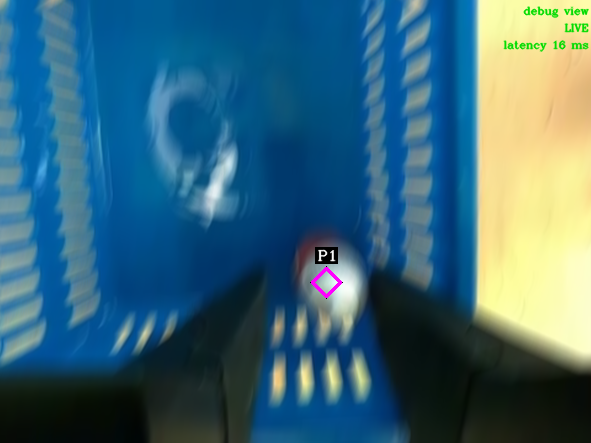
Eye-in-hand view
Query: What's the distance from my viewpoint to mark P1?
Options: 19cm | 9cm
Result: 9cm
